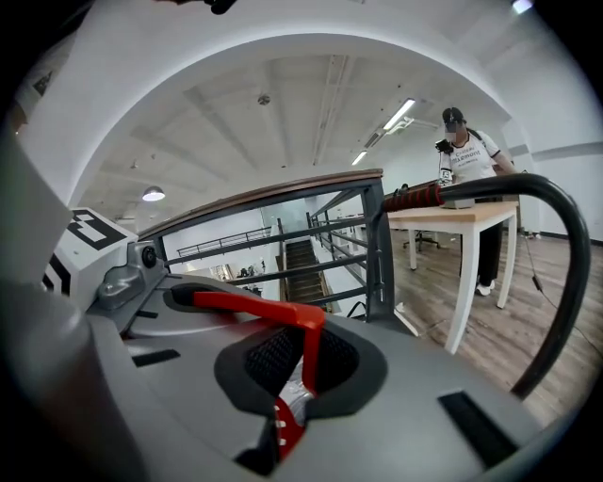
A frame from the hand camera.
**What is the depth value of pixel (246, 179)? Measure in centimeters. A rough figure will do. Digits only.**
597

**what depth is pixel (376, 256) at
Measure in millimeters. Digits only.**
683

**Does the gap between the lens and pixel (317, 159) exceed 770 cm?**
Nope

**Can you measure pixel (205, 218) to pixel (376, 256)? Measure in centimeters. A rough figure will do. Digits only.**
89

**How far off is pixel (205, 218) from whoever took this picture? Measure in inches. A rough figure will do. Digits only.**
25

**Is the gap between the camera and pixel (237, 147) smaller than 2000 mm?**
Nope

